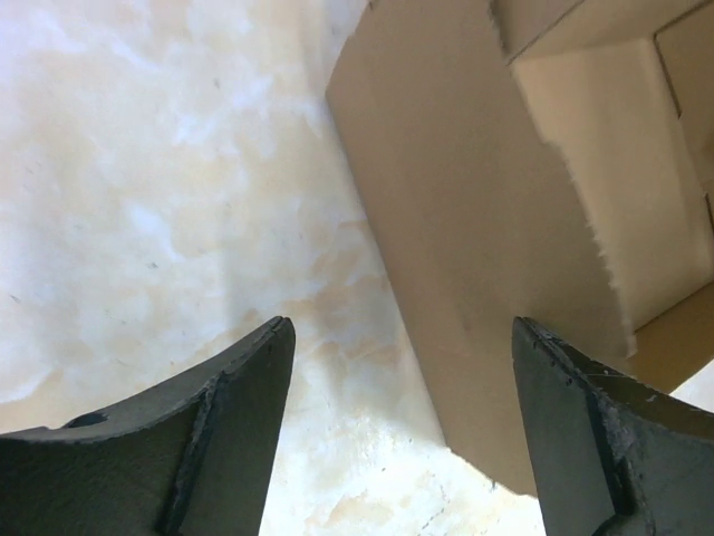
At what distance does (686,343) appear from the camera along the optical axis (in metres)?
0.26

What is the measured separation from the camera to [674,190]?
0.31 metres

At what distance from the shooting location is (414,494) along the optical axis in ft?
0.74

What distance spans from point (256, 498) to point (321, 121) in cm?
16.3

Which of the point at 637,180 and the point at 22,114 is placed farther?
the point at 637,180

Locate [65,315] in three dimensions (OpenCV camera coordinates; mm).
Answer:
(-105, 17, 183)

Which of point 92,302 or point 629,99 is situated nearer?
point 92,302

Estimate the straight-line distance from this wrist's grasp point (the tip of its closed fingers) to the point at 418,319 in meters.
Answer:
0.07

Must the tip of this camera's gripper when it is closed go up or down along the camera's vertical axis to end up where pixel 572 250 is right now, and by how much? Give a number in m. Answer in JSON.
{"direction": "up", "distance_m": 0.024}

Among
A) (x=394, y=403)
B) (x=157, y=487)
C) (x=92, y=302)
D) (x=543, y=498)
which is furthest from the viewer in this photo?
(x=394, y=403)

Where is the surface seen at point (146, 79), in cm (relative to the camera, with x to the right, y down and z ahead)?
(-8.3, -7.5, 19.9)

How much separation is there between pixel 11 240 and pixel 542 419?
18.4cm

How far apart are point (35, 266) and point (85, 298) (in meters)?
0.02

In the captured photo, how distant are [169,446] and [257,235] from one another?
0.14 m

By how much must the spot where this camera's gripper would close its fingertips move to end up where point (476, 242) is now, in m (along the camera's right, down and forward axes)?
(0.026, -0.028, 0.007)

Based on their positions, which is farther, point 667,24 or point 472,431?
point 667,24

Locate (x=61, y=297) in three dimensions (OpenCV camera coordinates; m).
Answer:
(-0.106, 0.011, 0.183)

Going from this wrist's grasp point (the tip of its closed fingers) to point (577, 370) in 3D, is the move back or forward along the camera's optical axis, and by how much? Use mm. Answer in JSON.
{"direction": "back", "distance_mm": 51}

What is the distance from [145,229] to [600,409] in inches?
6.81

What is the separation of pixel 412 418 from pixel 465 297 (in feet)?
0.27

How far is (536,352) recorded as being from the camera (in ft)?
0.40

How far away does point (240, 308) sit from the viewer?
8.05 inches

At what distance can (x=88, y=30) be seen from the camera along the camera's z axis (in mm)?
193

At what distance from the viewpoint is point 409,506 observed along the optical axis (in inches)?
8.85

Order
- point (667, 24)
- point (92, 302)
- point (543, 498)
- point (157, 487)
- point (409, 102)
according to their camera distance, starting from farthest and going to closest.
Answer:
1. point (667, 24)
2. point (92, 302)
3. point (409, 102)
4. point (543, 498)
5. point (157, 487)

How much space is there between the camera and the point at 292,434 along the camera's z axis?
0.683 ft

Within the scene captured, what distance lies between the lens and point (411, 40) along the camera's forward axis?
152mm
